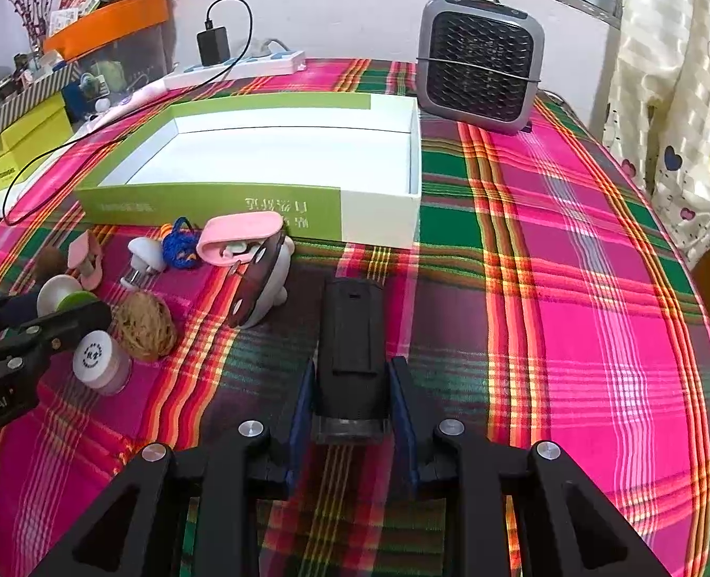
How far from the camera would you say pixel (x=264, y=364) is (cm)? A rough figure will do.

13 cm

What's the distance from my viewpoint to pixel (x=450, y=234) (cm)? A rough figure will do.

18 cm

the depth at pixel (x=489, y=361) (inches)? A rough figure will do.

5 in

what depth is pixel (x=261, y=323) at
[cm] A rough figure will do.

14 cm

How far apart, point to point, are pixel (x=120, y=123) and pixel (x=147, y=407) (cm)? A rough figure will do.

45 cm

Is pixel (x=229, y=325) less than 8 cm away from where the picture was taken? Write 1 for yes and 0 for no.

0

